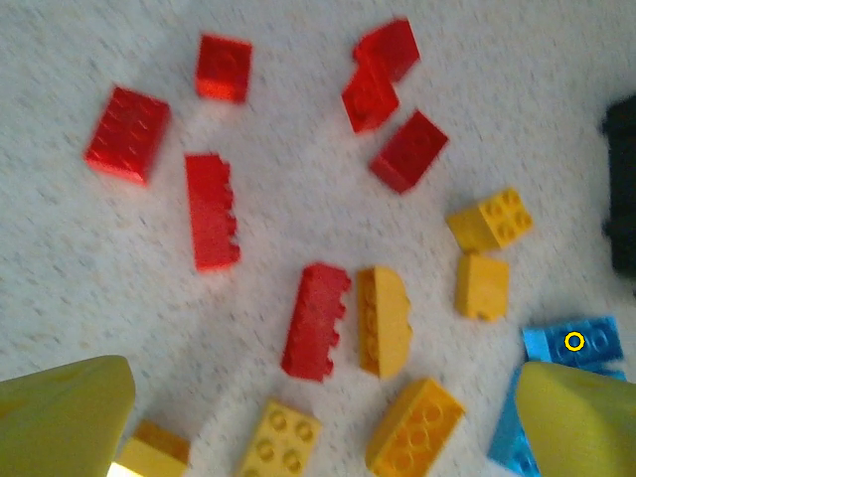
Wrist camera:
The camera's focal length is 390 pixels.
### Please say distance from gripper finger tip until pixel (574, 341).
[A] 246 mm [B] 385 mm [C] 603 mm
A

